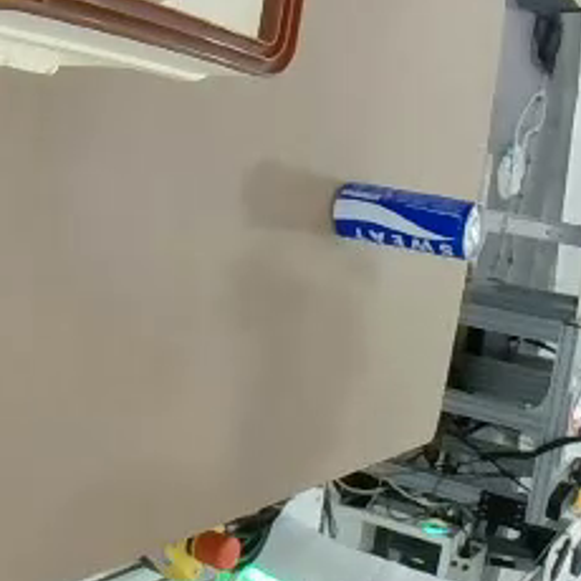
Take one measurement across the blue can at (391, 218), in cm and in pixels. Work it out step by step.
True size ≈ 13.3 cm
Edges: (330, 208), (477, 232)
Apparent size = √((477 - 330)² + (232 - 208)²) = 149 px
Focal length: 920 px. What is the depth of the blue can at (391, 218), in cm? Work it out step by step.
Depth = focal length × true size / apparent size = 920 × 13.3 / 149 = 82.1 cm
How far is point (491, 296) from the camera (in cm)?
286.9
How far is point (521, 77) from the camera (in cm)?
379.0
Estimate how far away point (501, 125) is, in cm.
370.5
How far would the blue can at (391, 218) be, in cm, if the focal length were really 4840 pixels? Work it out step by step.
Depth = focal length × true size / apparent size = 4840 × 13.3 / 149 = 432.0 cm
